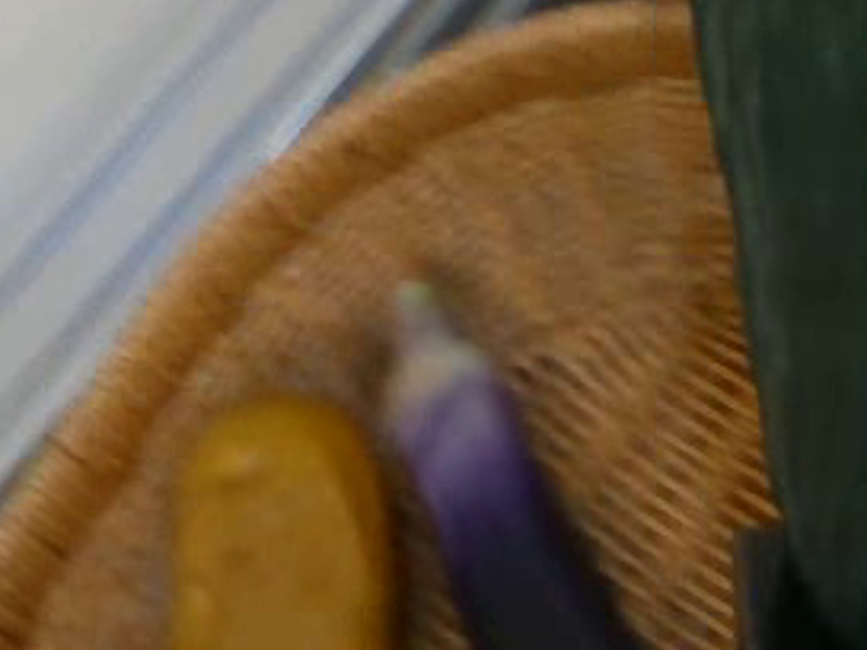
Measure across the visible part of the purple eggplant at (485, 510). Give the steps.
Actual span ≈ 2.9 cm
Edge pixels: (435, 536), (545, 480)
Span in the image = √((545 − 435)² + (536 − 480)²) = 123 px
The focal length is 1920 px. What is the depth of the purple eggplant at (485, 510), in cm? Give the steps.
Depth = focal length × actual span ÷ span in the image = 1920 × 2.9 ÷ 123 = 45.3 cm
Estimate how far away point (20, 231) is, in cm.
58.4
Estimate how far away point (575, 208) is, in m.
0.473
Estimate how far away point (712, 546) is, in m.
0.464
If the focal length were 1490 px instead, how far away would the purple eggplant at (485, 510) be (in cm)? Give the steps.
Depth = focal length × actual span ÷ span in the image = 1490 × 2.9 ÷ 123 = 35.1 cm
